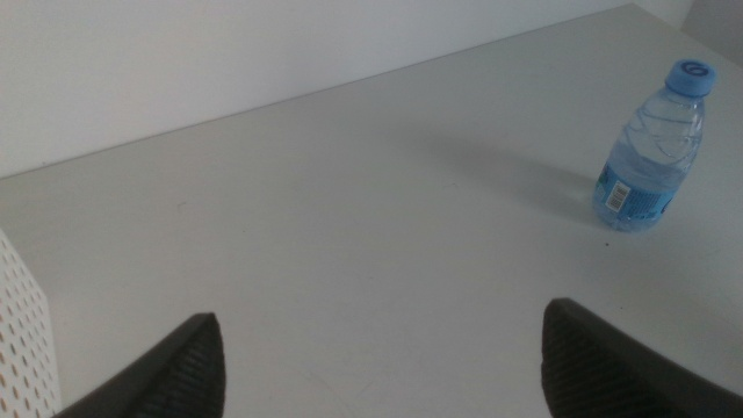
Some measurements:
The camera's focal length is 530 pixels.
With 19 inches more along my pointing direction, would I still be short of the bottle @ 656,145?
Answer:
No.
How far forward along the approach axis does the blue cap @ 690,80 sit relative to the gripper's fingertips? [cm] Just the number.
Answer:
30.8
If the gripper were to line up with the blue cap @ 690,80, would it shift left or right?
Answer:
right
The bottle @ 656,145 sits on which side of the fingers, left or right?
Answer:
right
